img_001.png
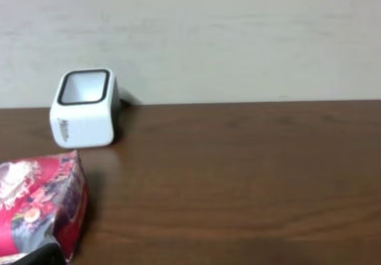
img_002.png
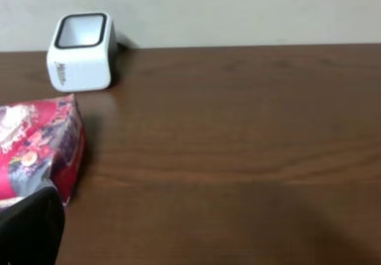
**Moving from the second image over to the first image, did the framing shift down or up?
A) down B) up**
B)

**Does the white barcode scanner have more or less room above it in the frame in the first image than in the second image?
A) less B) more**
B)

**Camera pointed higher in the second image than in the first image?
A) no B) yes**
A)

